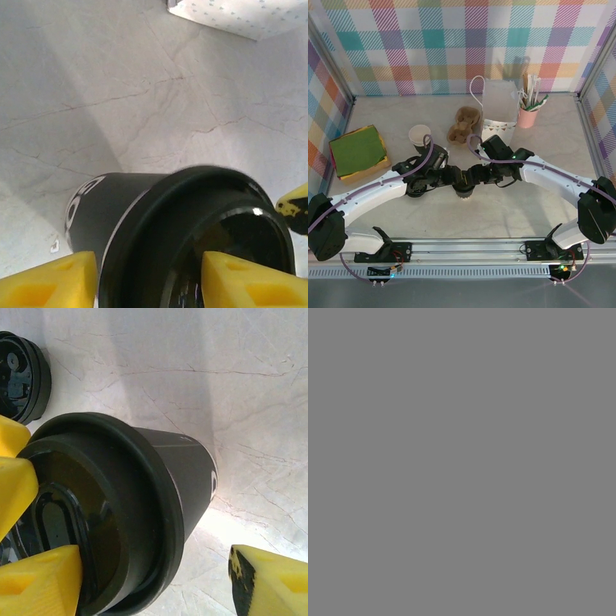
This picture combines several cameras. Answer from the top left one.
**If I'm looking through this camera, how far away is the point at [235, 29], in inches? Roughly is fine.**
10 in

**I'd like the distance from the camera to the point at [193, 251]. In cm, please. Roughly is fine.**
9 cm

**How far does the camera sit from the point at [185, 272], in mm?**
93 mm

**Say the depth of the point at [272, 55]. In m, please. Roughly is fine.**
0.30 m

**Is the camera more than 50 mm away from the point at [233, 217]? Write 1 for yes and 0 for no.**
1

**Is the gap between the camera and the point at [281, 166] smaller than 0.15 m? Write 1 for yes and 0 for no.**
0

